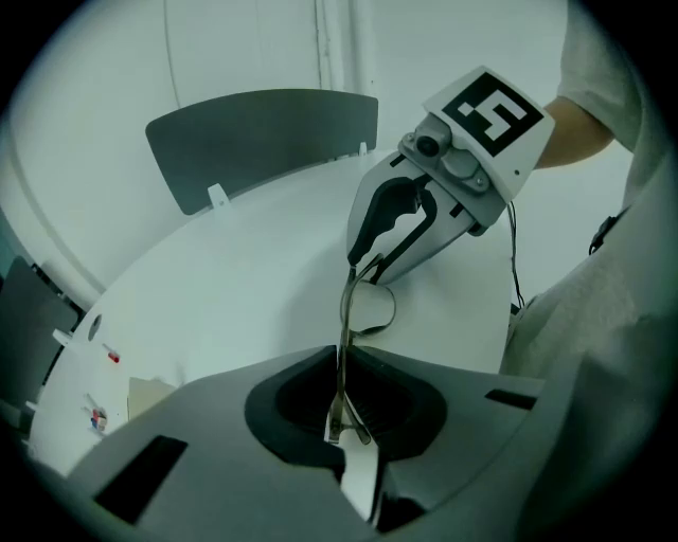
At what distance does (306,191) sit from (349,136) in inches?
15.22

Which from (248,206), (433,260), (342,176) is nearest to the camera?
(433,260)

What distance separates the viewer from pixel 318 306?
0.537 ft

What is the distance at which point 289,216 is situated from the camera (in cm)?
28.5

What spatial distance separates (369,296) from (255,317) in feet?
0.41

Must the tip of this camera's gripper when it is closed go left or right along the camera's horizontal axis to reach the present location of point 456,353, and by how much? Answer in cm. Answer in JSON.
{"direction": "right", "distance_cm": 10.3}

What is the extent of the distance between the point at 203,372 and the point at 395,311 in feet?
0.67

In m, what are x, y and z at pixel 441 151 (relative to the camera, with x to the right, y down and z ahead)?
(0.076, -0.088, 0.092)

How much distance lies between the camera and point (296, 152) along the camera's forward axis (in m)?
0.42

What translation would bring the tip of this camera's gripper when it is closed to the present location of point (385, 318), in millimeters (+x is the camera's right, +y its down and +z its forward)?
(38, -4, 44)

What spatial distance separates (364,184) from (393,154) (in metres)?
0.04

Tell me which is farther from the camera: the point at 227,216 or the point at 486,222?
the point at 227,216

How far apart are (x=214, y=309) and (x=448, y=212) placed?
0.26 metres

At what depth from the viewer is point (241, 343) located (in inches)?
5.37

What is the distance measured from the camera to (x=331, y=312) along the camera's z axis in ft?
0.52

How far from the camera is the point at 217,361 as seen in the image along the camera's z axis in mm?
123

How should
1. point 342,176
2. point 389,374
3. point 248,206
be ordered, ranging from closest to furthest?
point 389,374 < point 248,206 < point 342,176

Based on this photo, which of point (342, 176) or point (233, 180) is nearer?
point (233, 180)

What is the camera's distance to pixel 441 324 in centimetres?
14.4

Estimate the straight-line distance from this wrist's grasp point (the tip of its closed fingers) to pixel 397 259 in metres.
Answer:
0.08

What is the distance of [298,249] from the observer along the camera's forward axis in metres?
0.22

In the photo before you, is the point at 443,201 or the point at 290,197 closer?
the point at 443,201

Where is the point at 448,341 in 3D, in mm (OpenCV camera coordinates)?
(107, 71, 132)

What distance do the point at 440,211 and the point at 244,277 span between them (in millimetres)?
228

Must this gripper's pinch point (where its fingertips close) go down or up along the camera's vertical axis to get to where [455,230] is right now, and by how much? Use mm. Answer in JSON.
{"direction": "up", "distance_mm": 84}

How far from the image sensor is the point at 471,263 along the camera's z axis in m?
0.20

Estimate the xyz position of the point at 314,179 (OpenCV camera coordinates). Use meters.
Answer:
(-0.072, -0.256, 0.419)
